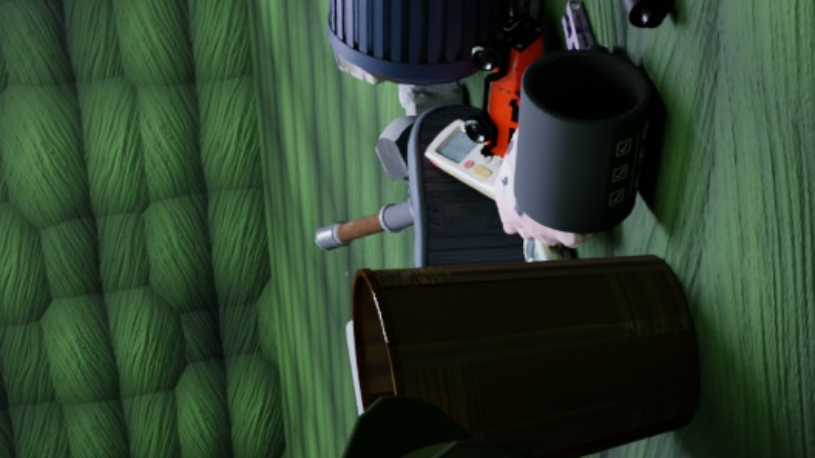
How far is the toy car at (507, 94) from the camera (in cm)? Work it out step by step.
Edges: (533, 18), (483, 153)
Real size ≈ 9.5 cm
Size in pixels = √((533 - 483)² + (153 - 18)²) = 144 px
Focal length ≈ 1420 px
Depth = focal length · real size / size in pixels = 1420 · 9.5 / 144 = 93.7 cm
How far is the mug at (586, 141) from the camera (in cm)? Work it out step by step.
Edges: (588, 48), (588, 235)
Real size ≈ 10.6 cm
Size in pixels = 235 - 48 = 187 px
Depth = focal length · real size / size in pixels = 1420 · 10.6 / 187 = 80.5 cm
